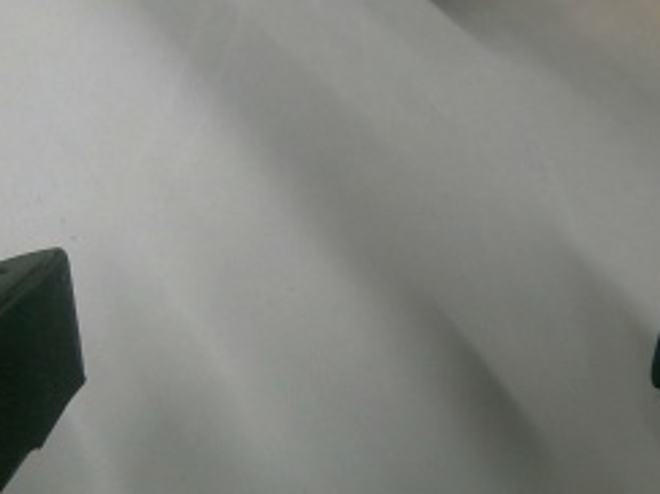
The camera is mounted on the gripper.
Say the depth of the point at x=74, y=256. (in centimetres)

It's 12.3 cm away.

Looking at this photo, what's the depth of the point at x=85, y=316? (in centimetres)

The camera is 11.8 cm from the point at x=85, y=316.

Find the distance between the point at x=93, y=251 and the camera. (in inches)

Its depth is about 4.9 in.

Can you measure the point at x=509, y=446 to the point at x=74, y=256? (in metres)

I get 0.096 m.

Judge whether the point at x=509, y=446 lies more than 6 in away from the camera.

No

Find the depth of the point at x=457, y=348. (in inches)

Maybe 4.8 in.

